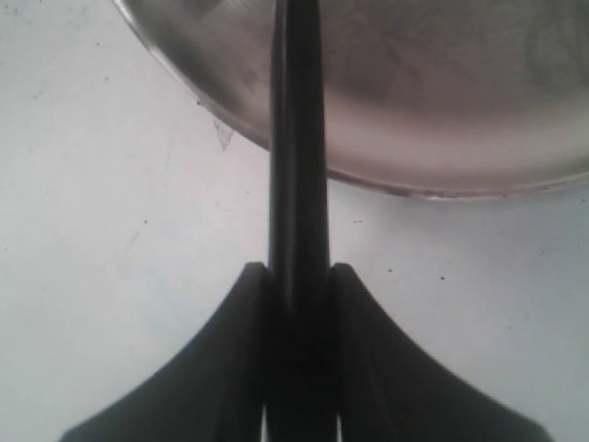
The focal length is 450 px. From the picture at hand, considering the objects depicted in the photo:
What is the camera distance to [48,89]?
0.186 meters

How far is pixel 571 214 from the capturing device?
173 millimetres

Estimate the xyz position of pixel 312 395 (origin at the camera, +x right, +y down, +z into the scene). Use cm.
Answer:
(0.4, 4.3, 10.0)

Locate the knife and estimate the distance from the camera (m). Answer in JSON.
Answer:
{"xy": [295, 139], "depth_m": 0.114}

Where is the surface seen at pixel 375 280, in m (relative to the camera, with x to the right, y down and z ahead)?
(0.034, 0.033, 0.184)

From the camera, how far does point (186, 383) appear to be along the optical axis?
70 millimetres

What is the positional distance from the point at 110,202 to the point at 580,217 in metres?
0.186

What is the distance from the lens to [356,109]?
160 millimetres

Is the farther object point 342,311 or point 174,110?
point 174,110

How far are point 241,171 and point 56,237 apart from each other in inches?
3.39

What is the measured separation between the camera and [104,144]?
7.39 inches

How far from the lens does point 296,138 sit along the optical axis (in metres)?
0.114

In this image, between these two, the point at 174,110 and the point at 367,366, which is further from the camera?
the point at 174,110

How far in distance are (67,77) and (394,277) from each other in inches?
6.09

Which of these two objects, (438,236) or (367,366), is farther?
(438,236)

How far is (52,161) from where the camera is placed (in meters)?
0.191

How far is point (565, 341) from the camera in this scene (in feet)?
0.592

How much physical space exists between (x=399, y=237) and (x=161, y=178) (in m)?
0.100
